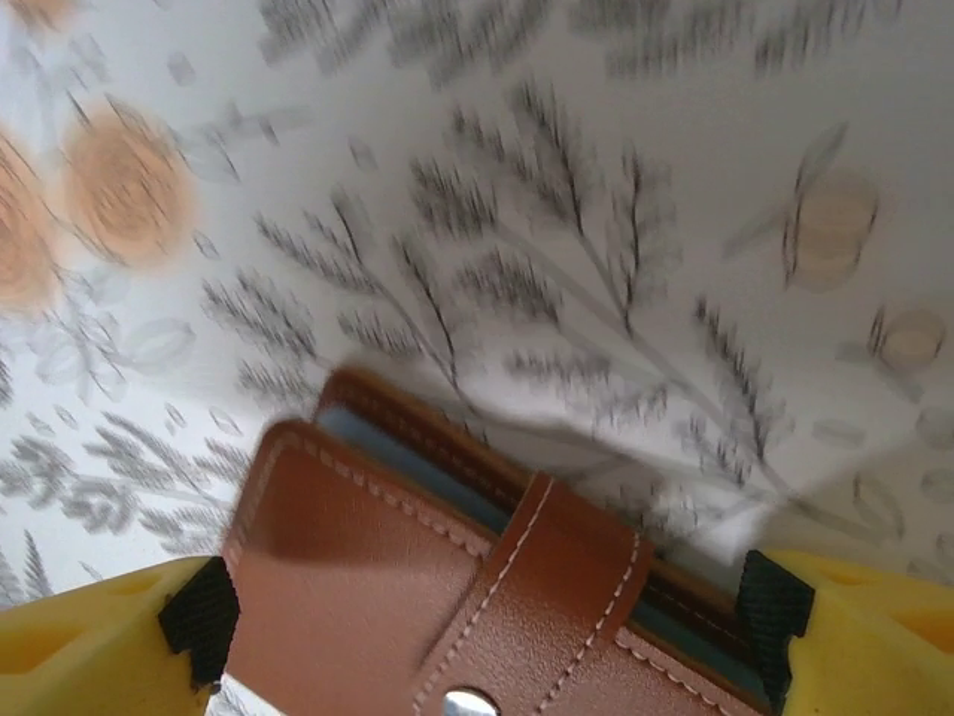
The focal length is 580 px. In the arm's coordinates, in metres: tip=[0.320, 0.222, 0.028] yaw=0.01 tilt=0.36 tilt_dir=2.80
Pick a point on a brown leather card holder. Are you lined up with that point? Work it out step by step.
Brown leather card holder: at (403, 582)
Going straight down, the gripper lands at: (488, 579)
Offset right in the picture ~ -0.014 m
Offset up in the picture ~ -0.002 m
Picture right, in the arm's axes = (cos(yaw), sin(yaw)) = (cos(0.01), sin(0.01)) = (1.000, 0.010)
Picture up, in the arm's axes = (-sin(yaw), cos(yaw)) = (-0.010, 1.000)
Move = offset right * picture right + offset up * picture up = -0.014 * (1.000, 0.010) + (-0.002) * (-0.010, 1.000) = (-0.014, -0.002) m
Goal = tip + move = (0.320, 0.222) + (-0.014, -0.002) = (0.306, 0.220) m
Length of the move = sqrt((-0.014)**2 + (-0.002)**2) = 0.014 m
Lined up (within 0.02 m)? 0.014 < 0.02, so yes
